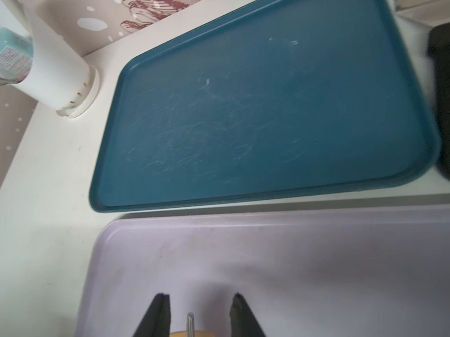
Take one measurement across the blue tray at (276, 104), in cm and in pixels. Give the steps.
Physical size: about 39.0 cm
Edge pixels: (113, 102), (413, 71)
Size in pixels = sqrt((413 - 113)^2 + (102 - 71)^2) = 302 px
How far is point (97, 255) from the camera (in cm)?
29.9
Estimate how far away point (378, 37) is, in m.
0.23
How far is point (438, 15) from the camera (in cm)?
21.7
